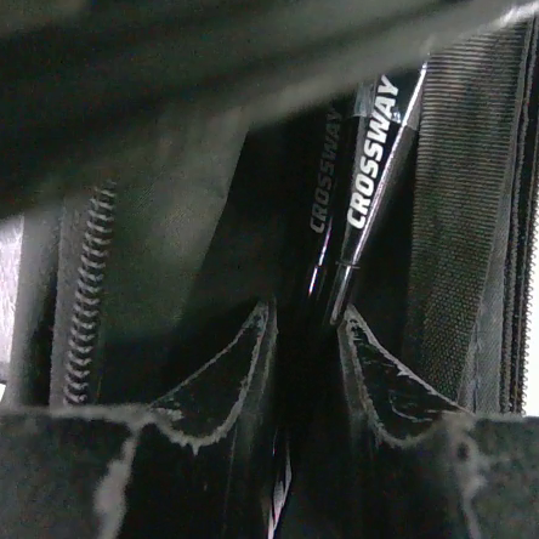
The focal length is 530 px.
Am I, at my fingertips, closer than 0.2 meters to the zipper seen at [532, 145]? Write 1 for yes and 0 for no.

1

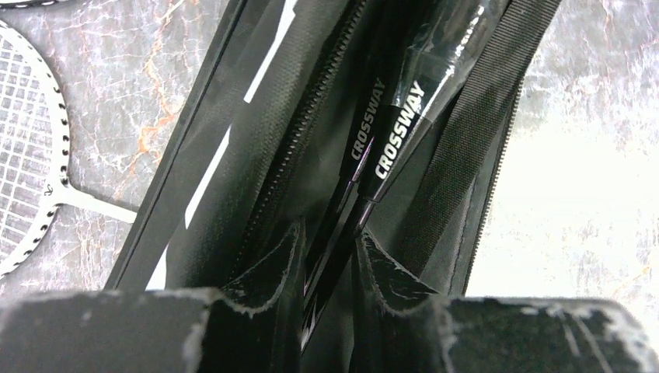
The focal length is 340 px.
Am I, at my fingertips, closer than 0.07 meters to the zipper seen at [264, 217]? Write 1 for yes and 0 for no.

1

